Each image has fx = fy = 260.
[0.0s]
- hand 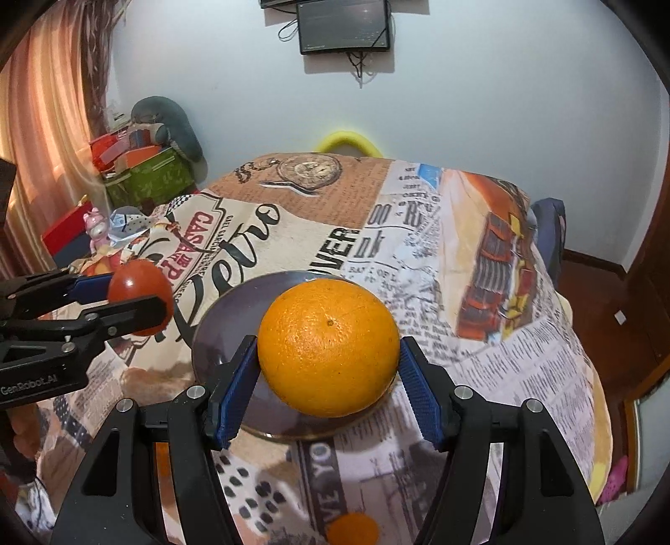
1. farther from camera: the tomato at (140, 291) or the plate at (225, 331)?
plate
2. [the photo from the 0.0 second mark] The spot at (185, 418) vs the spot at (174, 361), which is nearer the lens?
spot at (185, 418)
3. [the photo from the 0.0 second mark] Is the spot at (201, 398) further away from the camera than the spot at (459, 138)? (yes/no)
no
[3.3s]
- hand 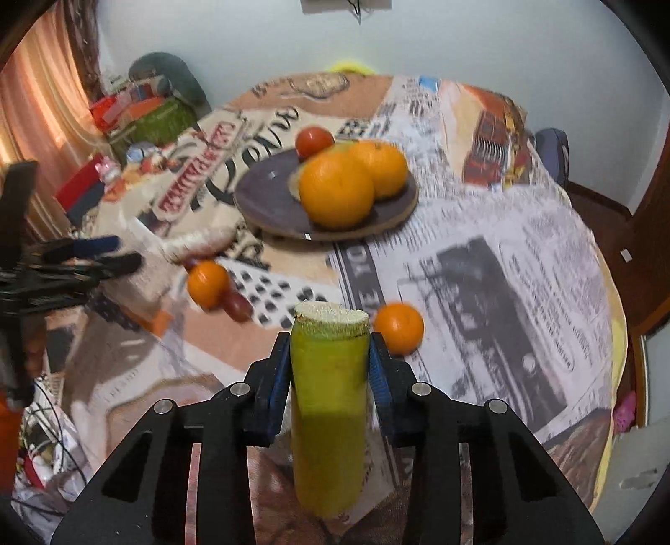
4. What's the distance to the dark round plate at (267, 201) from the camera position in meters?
0.260
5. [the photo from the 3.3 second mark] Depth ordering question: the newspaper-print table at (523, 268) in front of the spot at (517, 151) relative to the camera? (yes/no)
yes
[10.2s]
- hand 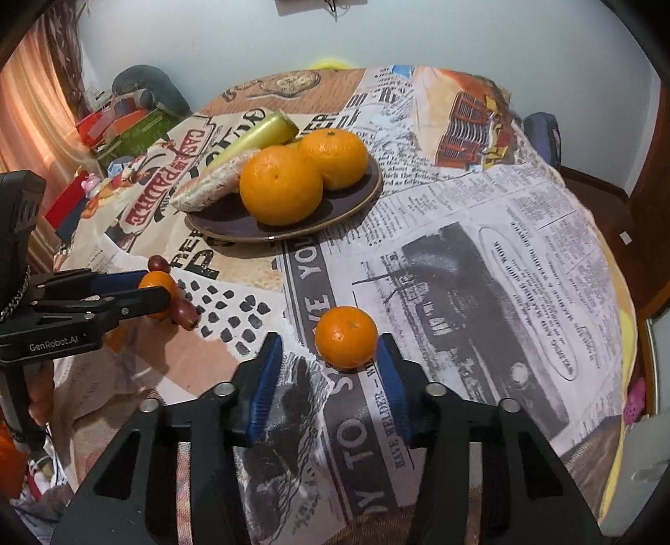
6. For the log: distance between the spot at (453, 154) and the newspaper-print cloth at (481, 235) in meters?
0.128
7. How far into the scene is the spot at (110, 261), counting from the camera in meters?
0.238
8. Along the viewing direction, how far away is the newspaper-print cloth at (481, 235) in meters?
0.175
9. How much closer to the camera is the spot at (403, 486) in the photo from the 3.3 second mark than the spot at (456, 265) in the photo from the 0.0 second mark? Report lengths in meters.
0.182
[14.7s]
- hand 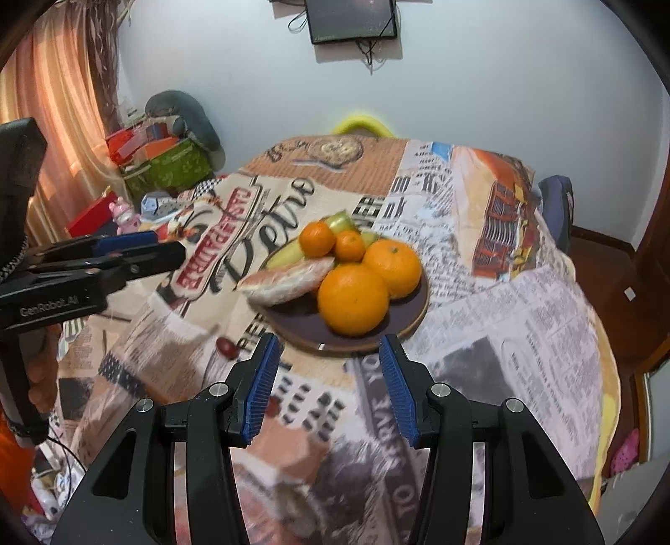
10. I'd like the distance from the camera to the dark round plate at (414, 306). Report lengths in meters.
0.259
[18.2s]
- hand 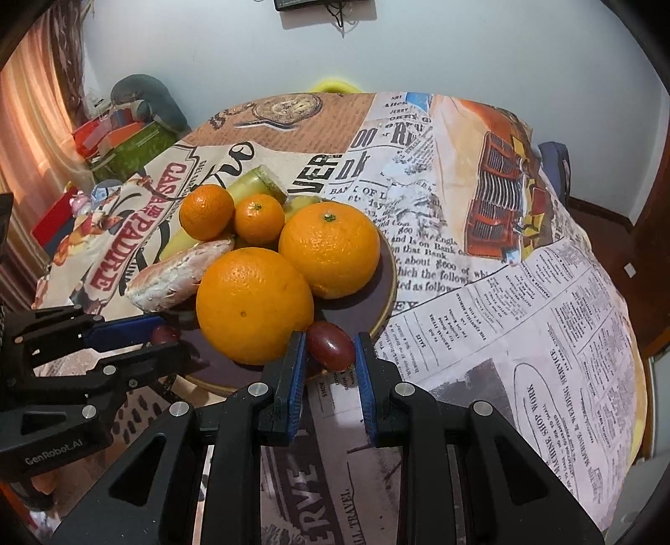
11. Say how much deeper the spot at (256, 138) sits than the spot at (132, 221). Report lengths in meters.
0.080
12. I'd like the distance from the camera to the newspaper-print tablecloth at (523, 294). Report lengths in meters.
0.153
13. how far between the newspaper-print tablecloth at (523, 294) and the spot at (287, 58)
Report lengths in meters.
1.284
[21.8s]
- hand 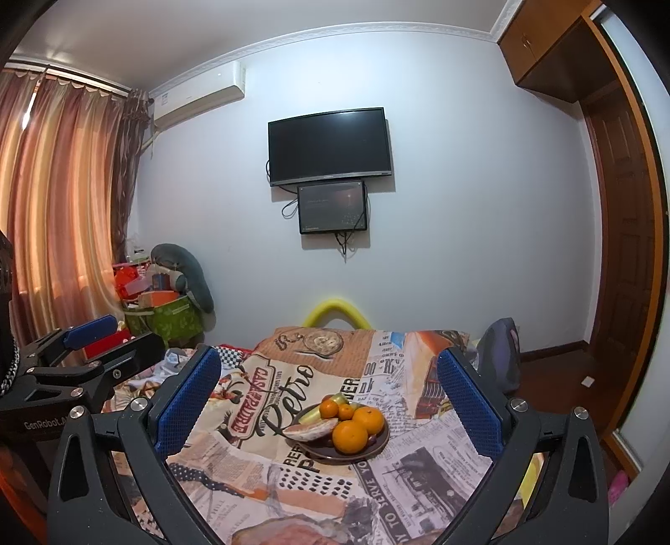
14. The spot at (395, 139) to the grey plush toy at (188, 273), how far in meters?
1.599
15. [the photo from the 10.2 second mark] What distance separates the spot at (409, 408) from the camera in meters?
0.073
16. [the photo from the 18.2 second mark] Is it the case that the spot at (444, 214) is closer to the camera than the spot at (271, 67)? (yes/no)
yes
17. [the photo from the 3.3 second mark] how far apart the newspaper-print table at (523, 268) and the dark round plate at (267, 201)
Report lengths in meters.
0.261
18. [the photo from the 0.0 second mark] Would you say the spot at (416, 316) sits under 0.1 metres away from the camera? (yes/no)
no
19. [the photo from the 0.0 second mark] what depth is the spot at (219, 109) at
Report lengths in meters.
1.131
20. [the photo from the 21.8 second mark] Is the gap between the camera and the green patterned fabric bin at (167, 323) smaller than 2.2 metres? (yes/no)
yes
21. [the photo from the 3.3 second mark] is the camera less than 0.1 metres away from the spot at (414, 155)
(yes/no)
no
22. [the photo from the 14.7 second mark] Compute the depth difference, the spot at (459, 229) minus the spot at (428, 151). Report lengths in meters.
-0.153
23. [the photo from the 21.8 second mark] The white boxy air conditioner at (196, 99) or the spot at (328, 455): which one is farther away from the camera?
white boxy air conditioner at (196, 99)
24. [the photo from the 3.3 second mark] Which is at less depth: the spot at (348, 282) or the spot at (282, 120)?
spot at (348, 282)
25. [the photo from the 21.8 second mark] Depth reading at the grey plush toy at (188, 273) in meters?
1.598
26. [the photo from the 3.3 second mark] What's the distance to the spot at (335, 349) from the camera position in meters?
0.093
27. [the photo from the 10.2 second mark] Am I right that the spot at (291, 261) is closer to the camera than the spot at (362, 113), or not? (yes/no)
yes
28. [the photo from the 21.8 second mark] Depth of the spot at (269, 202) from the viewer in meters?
1.576
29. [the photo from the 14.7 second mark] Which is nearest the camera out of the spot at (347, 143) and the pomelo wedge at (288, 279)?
pomelo wedge at (288, 279)
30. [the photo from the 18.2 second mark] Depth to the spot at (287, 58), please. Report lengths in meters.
0.866
